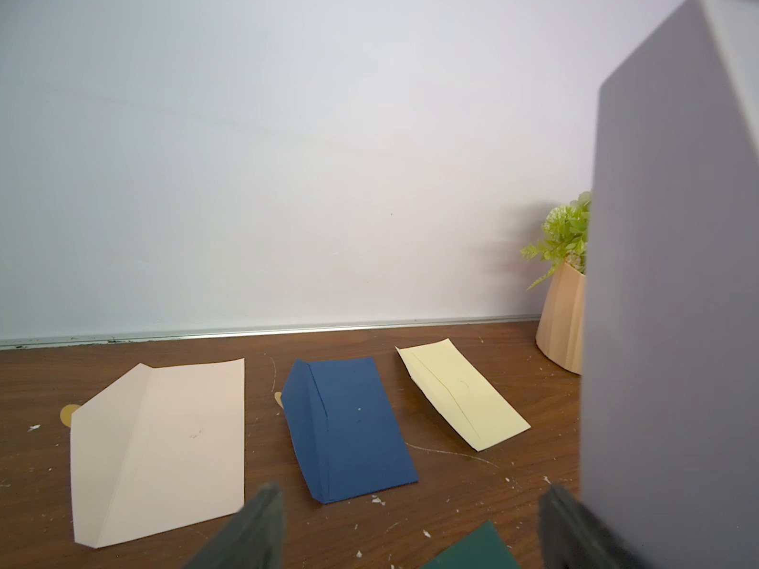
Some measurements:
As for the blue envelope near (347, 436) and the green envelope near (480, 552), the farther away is the blue envelope.
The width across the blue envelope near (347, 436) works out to 5.4 inches.
